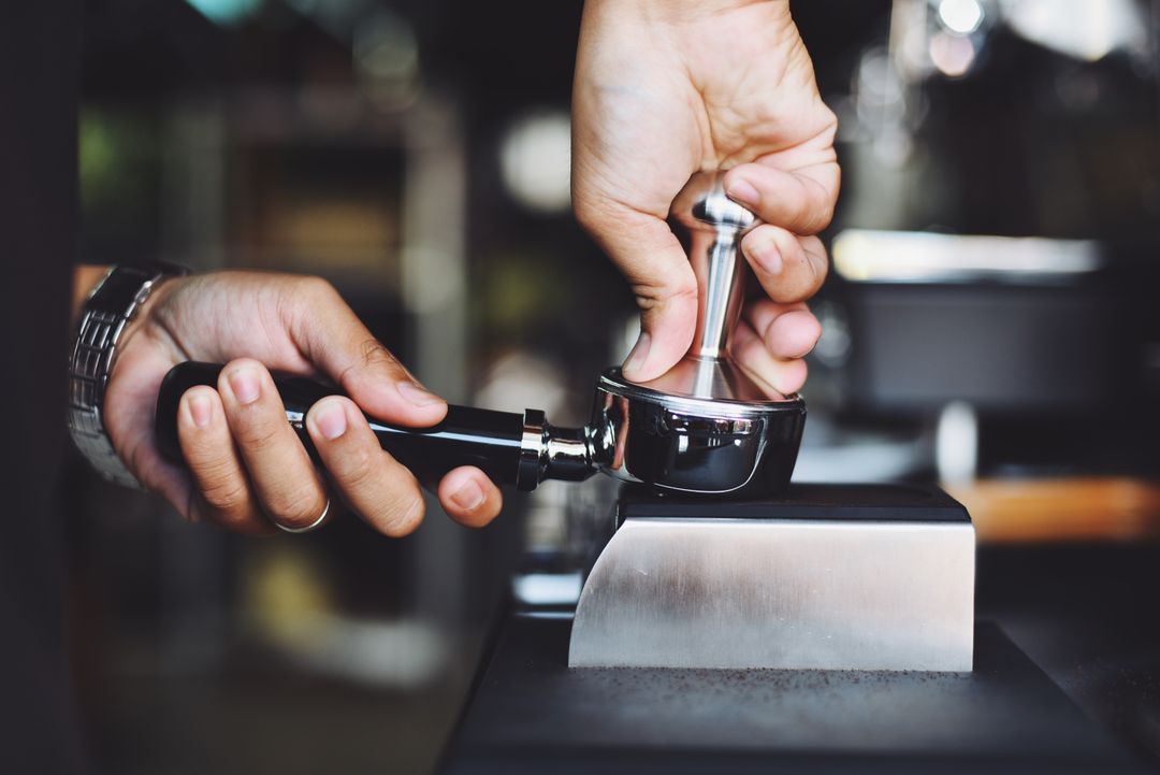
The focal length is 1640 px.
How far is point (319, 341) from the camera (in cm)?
58.7
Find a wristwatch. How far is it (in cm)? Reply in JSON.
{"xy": [101, 360], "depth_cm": 59.2}
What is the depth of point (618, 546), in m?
0.464
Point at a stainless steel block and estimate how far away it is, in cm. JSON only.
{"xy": [781, 593], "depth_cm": 46.0}
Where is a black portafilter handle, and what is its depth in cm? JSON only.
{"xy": [414, 448], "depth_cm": 51.8}
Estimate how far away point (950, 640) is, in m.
0.461
